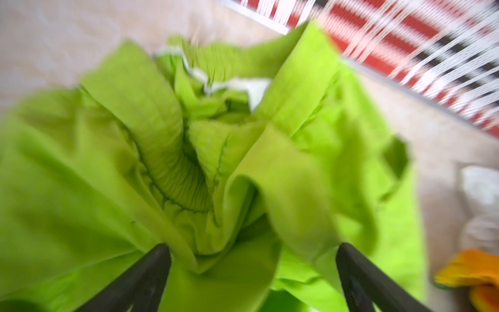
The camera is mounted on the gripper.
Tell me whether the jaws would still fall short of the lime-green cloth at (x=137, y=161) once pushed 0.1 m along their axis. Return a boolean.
False
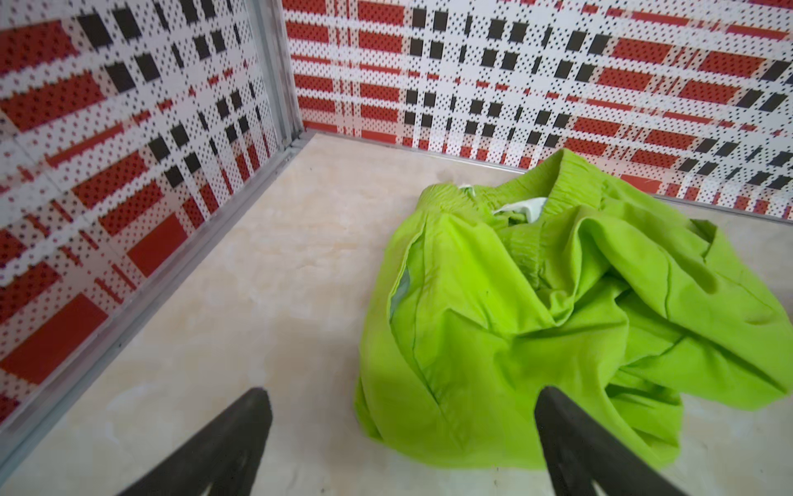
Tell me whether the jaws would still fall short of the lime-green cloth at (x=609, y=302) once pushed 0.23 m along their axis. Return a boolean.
False
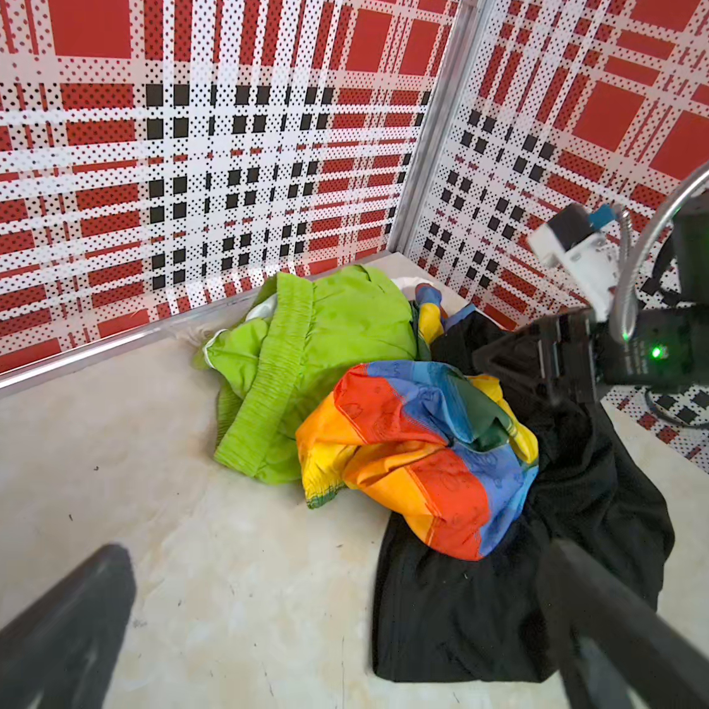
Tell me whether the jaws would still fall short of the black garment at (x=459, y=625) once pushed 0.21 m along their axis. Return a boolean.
False
